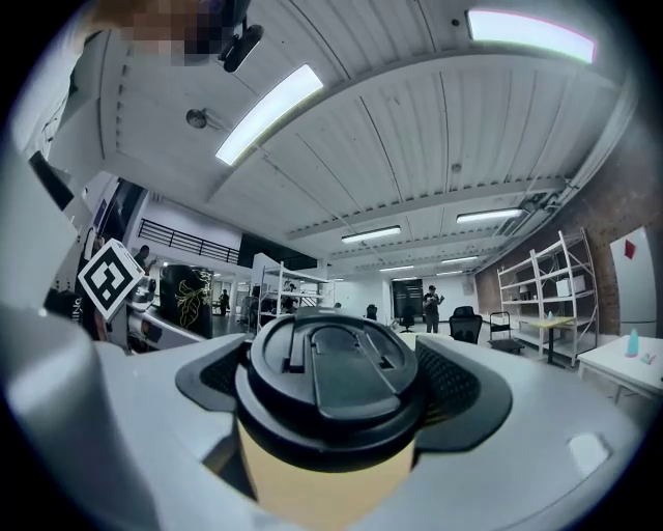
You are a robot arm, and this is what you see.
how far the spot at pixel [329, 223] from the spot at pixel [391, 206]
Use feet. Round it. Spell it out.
Four feet.
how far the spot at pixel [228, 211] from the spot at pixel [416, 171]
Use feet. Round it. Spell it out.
Ten feet.
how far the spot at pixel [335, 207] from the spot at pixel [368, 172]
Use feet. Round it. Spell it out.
Three feet.
